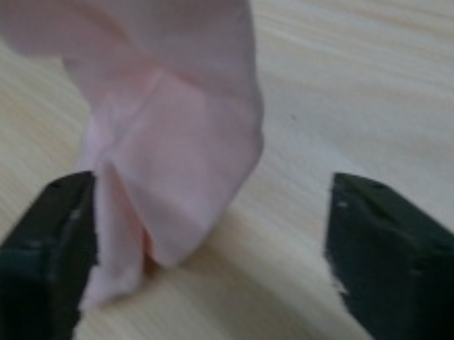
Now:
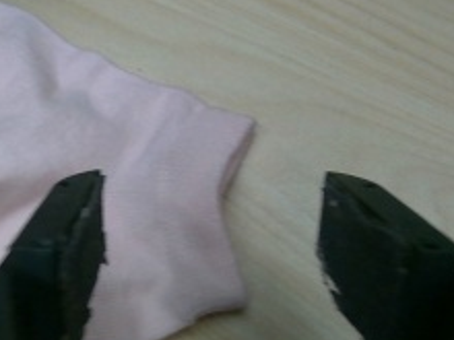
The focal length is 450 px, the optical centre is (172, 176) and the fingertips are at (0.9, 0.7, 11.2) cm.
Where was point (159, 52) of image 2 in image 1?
[314, 97]
